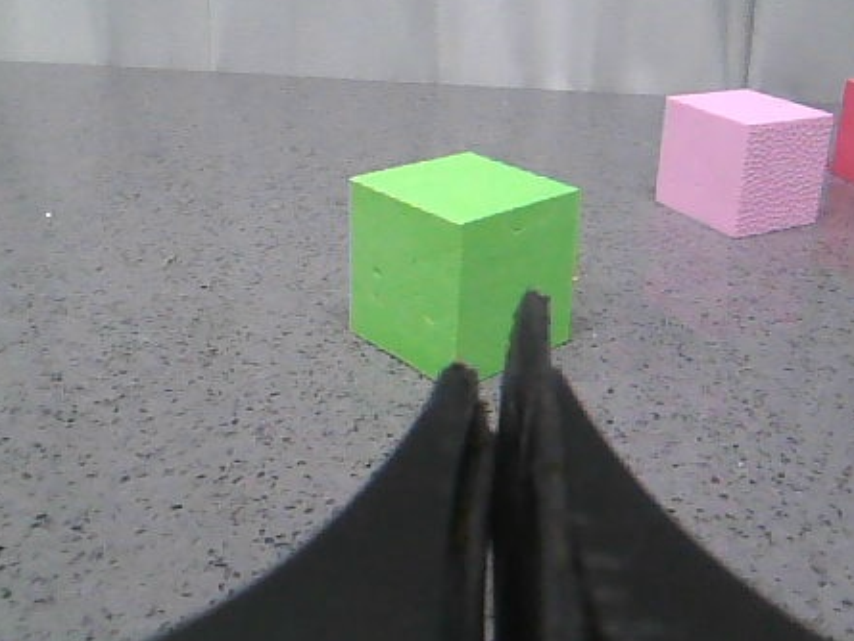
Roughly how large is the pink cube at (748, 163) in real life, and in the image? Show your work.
Actual size ≈ 8.4 cm
Endpoints: (662, 152), (823, 174)
Apparent size = √((823 − 662)² + (174 − 152)²) = 162 px
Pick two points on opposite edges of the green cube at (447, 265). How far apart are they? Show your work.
Actual size ≈ 8.3 cm
Endpoints: (350, 265), (574, 265)
Apparent size = 574 − 350 = 224 px
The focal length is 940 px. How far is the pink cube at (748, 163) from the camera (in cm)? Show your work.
Depth = focal length × actual size / apparent size = 940 × 8.4 / 162 = 48.7 cm
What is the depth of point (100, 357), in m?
0.33
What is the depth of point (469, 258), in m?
0.31
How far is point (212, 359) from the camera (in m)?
0.34
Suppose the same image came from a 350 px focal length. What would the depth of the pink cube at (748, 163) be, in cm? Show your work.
Depth = focal length × actual size / apparent size = 350 × 8.4 / 162 = 18.1 cm
